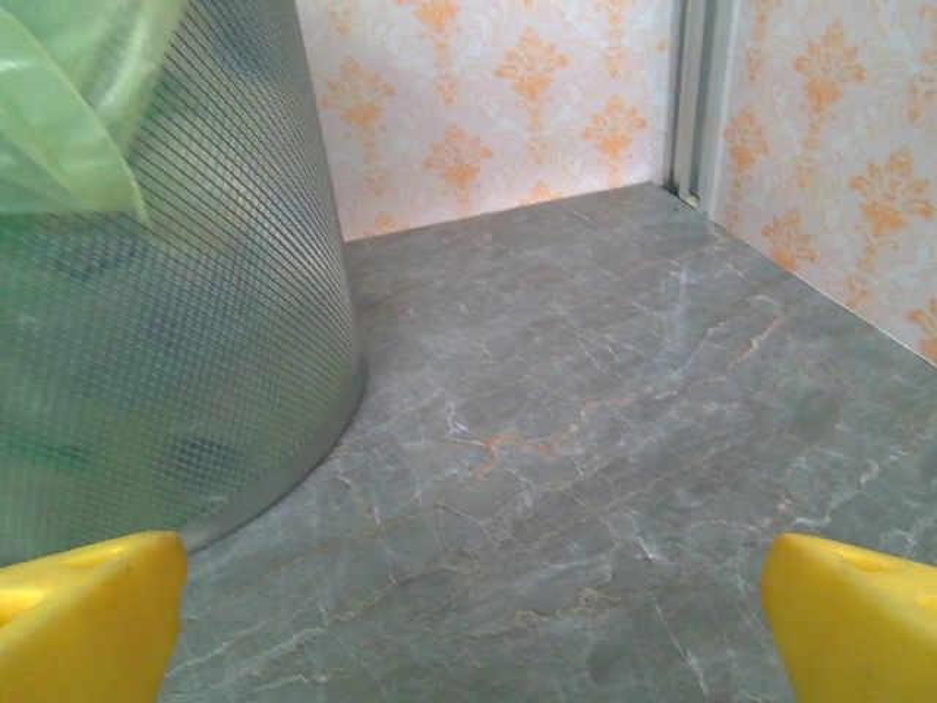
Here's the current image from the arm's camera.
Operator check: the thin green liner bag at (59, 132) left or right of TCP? left
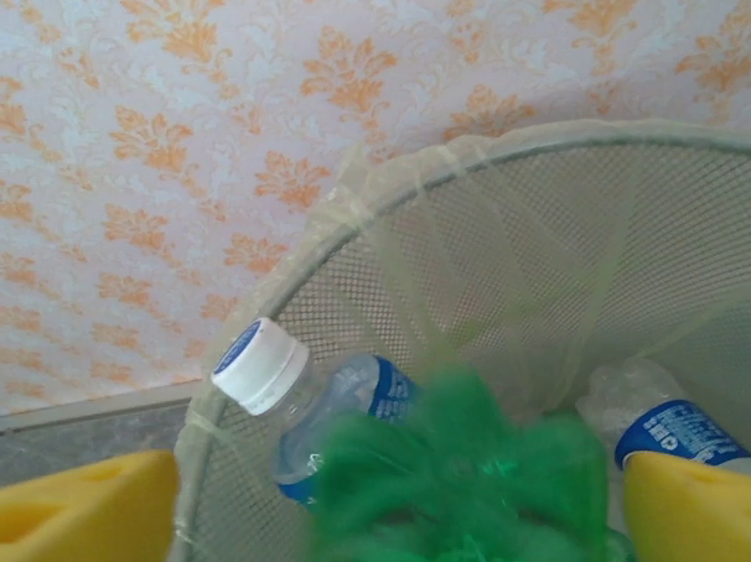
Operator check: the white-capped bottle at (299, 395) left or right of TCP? left
